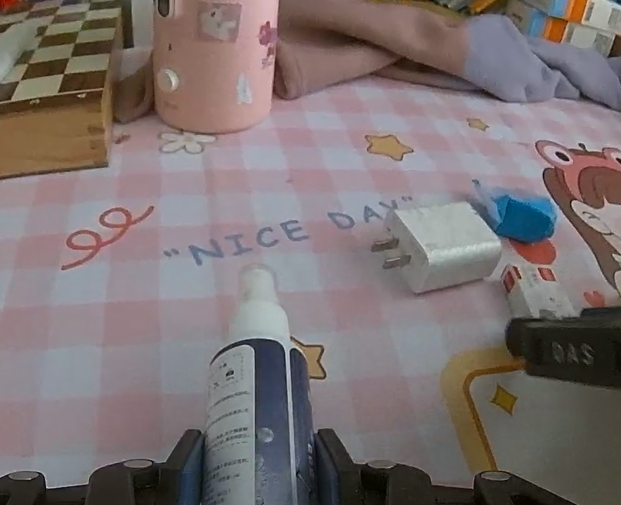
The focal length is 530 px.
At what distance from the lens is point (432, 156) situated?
14.47 inches

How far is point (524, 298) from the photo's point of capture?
0.25 m

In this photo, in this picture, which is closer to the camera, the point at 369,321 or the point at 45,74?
the point at 369,321

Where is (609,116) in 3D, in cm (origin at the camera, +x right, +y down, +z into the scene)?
(34.5, -16.4, 52.2)

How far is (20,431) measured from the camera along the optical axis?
0.575ft

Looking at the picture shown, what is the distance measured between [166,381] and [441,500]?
0.14 metres

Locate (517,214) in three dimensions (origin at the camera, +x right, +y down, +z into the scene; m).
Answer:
(0.124, -0.025, 0.299)

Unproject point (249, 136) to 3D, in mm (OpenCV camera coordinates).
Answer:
(-41, -79, 351)

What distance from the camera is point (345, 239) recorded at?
28.5 centimetres

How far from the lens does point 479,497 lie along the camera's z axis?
0.09 metres

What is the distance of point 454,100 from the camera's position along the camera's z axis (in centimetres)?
45.0

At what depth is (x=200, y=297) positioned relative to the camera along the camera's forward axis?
24.1 cm

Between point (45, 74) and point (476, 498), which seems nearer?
point (476, 498)

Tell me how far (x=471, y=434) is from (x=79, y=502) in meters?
0.17

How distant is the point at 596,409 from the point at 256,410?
18.6cm

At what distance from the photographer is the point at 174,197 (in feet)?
0.96

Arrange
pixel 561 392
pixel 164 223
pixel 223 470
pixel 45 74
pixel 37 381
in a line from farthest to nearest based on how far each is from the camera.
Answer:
pixel 45 74, pixel 164 223, pixel 561 392, pixel 37 381, pixel 223 470

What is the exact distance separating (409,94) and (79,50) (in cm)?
27.2

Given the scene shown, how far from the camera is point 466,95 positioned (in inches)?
18.33

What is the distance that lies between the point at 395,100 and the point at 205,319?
0.28 metres

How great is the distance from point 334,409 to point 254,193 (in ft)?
0.47

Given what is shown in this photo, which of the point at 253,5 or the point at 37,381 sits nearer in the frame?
the point at 37,381

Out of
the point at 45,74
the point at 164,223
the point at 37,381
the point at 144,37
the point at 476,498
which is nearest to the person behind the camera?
the point at 476,498
